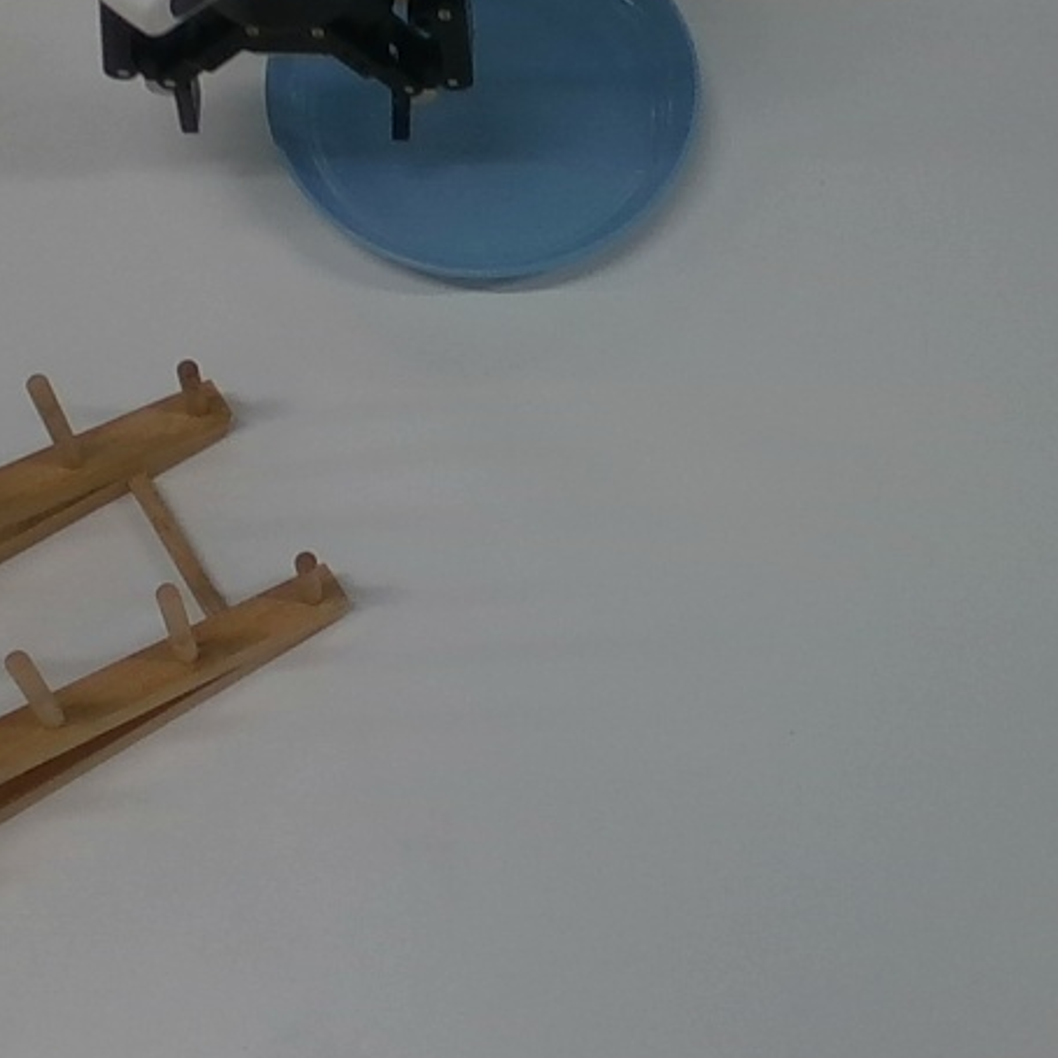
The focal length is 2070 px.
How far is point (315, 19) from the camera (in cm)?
77.5
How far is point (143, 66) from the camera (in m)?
0.853
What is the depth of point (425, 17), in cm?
81.9
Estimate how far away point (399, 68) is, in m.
0.845
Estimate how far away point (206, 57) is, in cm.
82.9
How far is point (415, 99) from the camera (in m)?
0.875
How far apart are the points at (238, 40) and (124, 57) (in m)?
0.054
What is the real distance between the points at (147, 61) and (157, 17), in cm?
15.3
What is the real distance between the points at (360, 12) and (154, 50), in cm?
9.5
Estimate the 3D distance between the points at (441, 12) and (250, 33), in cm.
7.5
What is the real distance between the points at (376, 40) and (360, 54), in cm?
1.8
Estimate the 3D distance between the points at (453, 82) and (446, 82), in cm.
0.4
